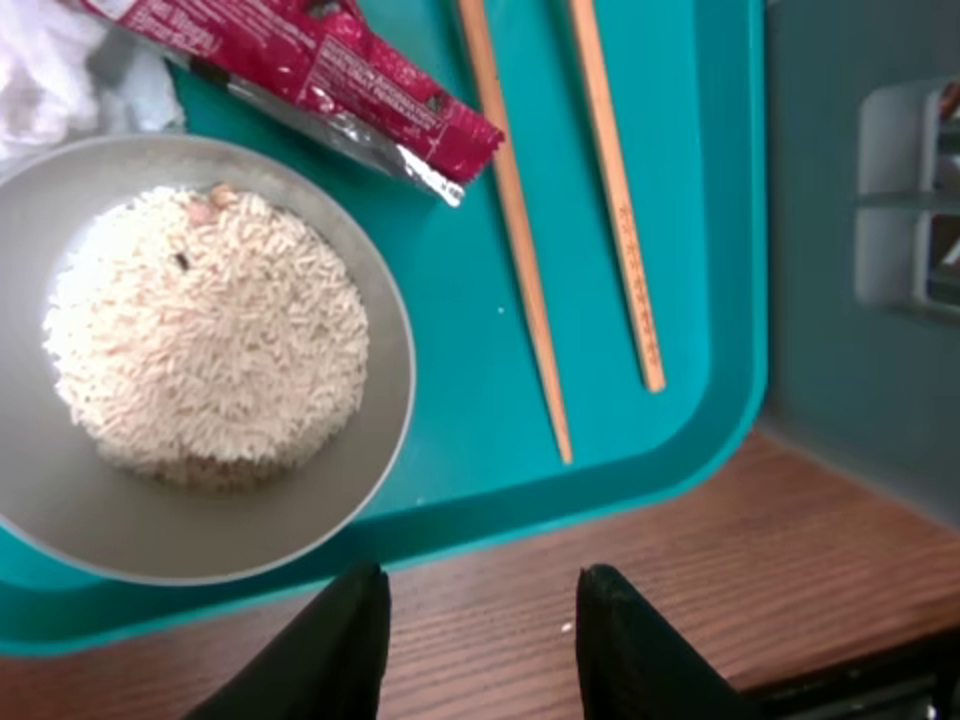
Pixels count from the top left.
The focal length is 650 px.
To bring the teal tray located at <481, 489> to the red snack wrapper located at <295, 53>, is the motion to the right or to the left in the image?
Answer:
Left.
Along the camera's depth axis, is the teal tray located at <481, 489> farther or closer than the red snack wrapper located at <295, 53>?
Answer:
Farther.
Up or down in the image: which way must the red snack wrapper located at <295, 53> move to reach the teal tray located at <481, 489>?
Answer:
Down.
